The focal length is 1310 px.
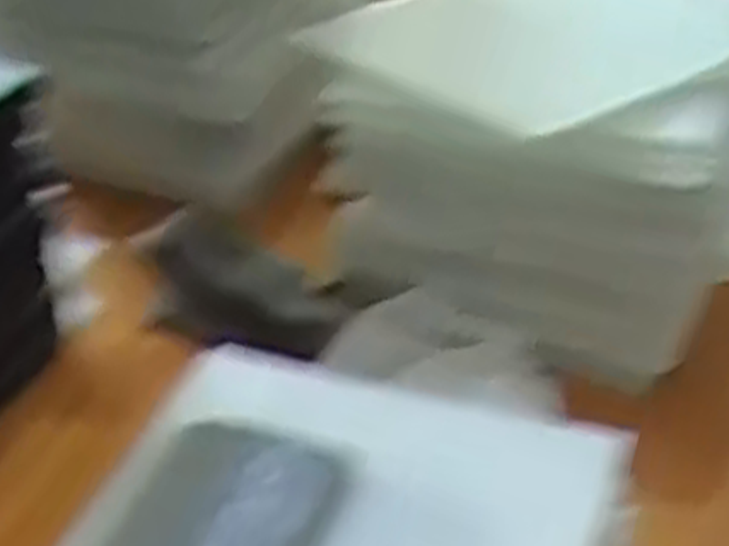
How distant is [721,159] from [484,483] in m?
0.15

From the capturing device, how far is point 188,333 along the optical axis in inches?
23.55

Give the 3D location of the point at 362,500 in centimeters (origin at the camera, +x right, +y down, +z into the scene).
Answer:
(-0.1, 7.8, 45.4)

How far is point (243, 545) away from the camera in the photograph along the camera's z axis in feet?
1.39

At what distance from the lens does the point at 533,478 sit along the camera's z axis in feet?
1.57

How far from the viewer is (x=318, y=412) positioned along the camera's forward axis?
0.47m

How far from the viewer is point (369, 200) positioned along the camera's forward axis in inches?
22.55

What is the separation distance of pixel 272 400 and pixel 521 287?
0.482 ft

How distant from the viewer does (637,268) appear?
55.1cm

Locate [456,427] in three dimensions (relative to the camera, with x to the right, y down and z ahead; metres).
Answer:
(0.032, 0.055, 0.477)

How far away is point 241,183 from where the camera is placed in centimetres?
65.2

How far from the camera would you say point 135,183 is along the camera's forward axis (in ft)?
2.31

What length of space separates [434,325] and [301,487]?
16.8cm

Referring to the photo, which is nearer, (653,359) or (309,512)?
(309,512)

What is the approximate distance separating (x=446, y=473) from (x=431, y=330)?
12.8cm

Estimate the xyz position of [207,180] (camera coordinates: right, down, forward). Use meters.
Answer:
(-0.080, -0.048, 0.668)

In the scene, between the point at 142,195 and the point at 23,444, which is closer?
the point at 23,444

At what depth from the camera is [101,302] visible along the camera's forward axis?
1.979ft

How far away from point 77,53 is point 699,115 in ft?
1.02

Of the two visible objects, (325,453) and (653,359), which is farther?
(653,359)

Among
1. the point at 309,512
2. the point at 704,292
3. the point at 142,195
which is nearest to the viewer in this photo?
the point at 309,512

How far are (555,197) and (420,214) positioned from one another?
0.06 metres

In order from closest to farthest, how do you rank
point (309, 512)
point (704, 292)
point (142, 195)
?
point (309, 512), point (704, 292), point (142, 195)
